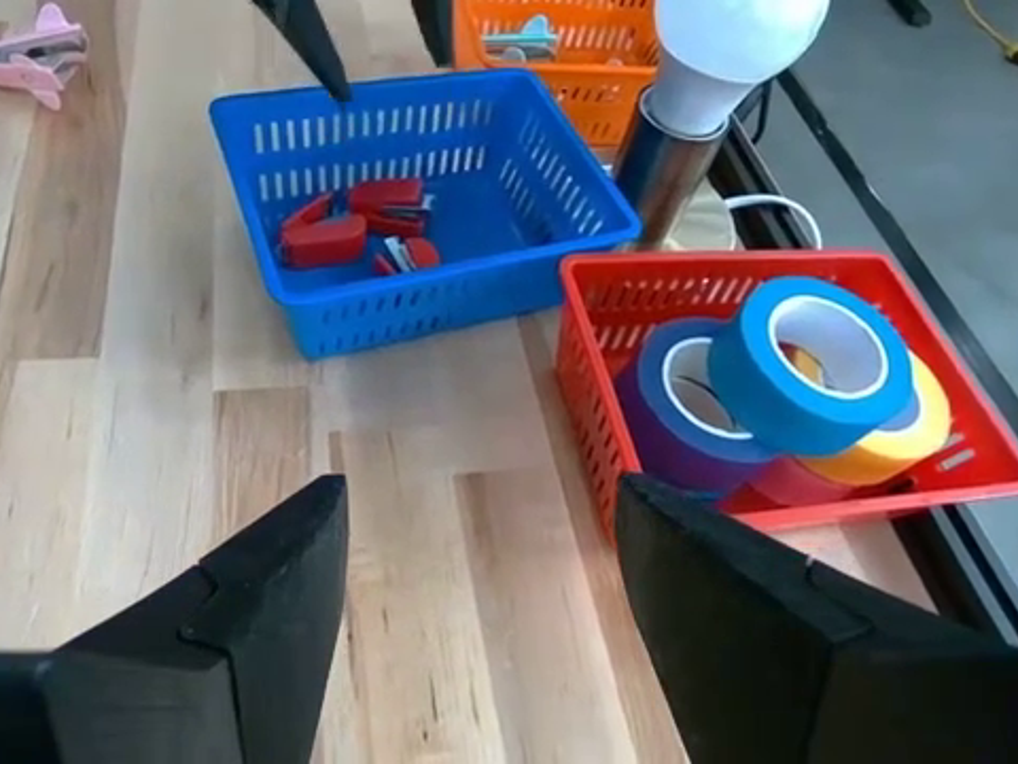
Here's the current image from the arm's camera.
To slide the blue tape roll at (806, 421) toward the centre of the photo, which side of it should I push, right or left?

Right.

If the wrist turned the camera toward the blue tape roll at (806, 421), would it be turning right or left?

Right.

